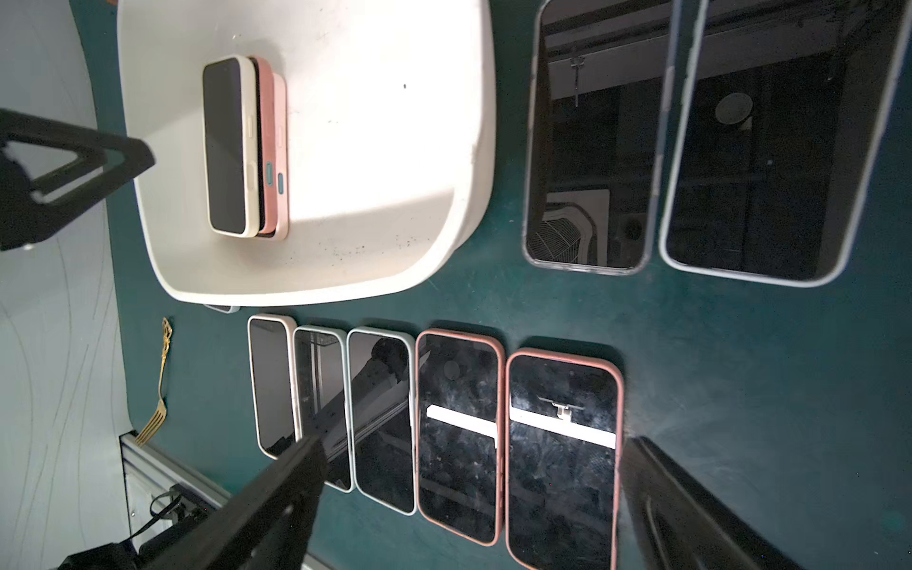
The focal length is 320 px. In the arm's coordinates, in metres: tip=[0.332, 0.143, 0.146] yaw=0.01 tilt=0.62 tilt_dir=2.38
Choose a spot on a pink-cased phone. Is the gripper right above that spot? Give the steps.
Pink-cased phone: pixel (264, 70)
Going straight down, the gripper lands at: (555, 353)
Gap right in the image ≈ -0.256 m
Gap up in the image ≈ 0.217 m
Image right, in the arm's axes = (cos(yaw), sin(yaw)) = (cos(0.01), sin(0.01)) = (1.000, 0.010)
Image up, in the arm's axes = (-sin(yaw), cos(yaw)) = (-0.010, 1.000)
Move = gap right * image right + gap up * image up = -0.256 * (1.000, 0.010) + 0.217 * (-0.010, 1.000) = (-0.258, 0.214) m
Target = tip + move = (0.332, 0.143) + (-0.258, 0.214) = (0.074, 0.357) m
Distance to move = sqrt((-0.258)^2 + 0.214^2) = 0.335 m
Lined up (within 0.02 m)? 0.335 >= 0.02, so no
